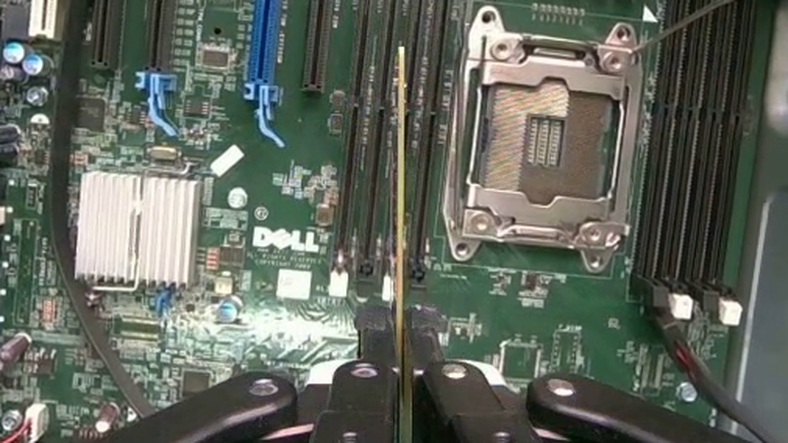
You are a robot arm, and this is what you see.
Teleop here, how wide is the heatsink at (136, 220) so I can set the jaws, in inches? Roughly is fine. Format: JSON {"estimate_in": 2}
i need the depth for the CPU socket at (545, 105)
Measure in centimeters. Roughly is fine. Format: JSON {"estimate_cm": 25}
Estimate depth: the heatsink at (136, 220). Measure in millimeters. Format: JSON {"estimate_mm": 240}
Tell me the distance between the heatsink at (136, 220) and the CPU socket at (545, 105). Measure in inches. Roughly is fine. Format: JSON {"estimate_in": 7}
